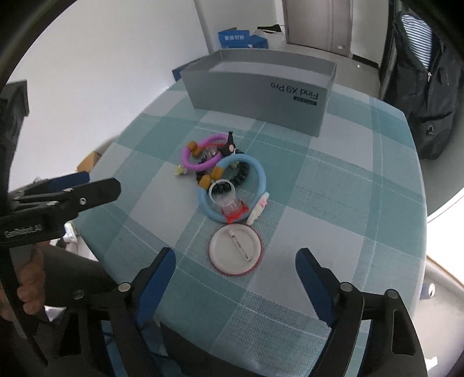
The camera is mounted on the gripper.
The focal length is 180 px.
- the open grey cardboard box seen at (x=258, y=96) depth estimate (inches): 7
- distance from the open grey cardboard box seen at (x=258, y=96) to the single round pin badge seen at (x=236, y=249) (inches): 6
